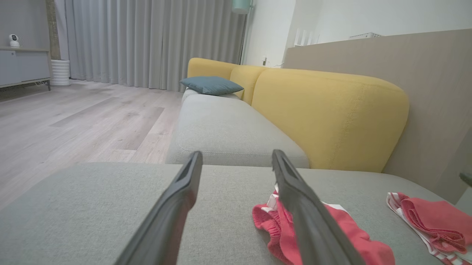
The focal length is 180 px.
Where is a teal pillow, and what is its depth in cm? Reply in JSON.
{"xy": [211, 85], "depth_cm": 166.9}
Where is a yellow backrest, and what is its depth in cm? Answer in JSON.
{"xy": [332, 110], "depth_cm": 70.1}
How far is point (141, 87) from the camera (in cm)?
337.1
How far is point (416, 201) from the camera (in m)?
0.342
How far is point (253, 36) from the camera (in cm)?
281.2
